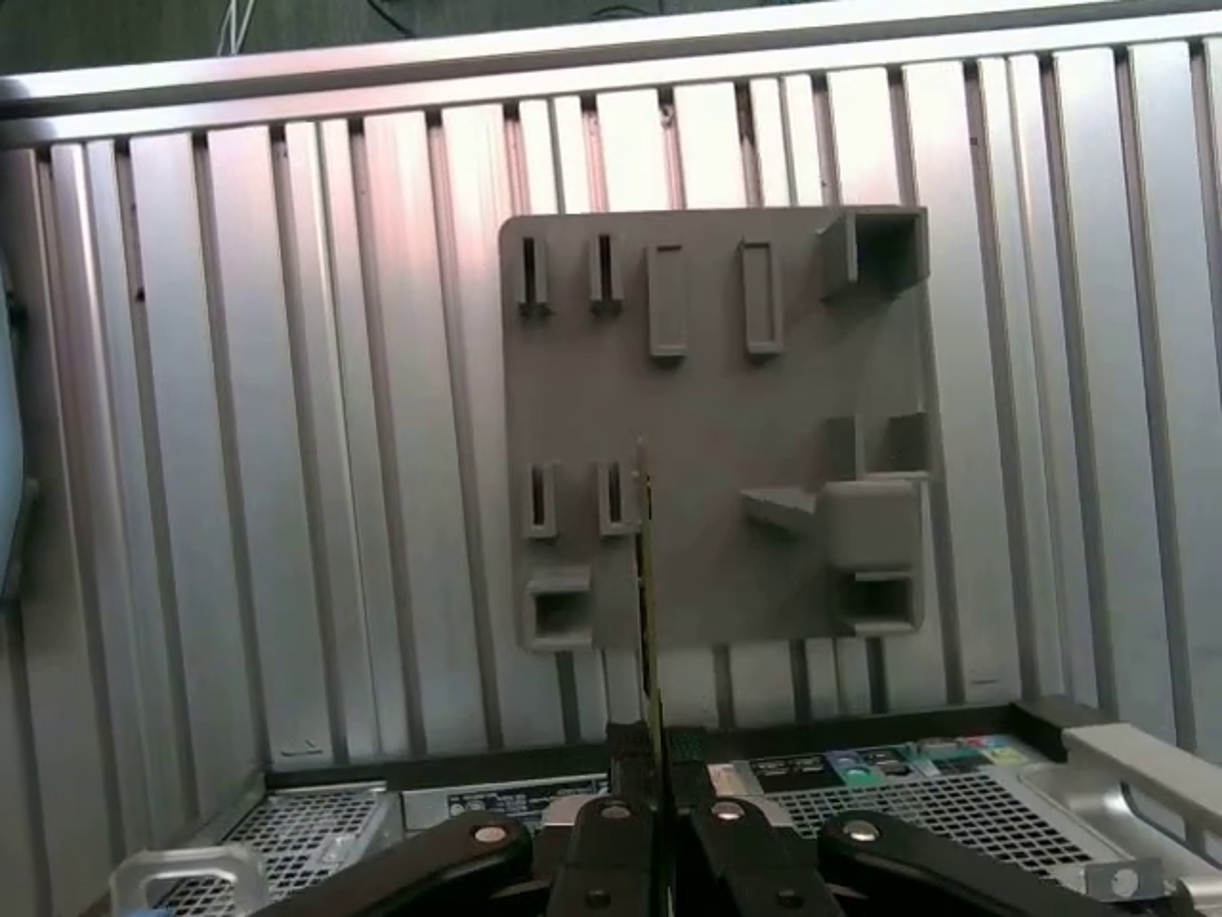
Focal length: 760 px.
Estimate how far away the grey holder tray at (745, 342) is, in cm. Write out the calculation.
Real size ~ 21.6 cm
Edges: (712, 210), (728, 641)
Size in pixels = sqrt((728 - 712)**2 + (641 - 210)**2) = 431 px
Depth = focal length * real size / size in pixels = 760 * 21.6 / 431 = 38.1 cm
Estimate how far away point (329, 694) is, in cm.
38.3
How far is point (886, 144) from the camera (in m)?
0.386
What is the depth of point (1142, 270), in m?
0.389
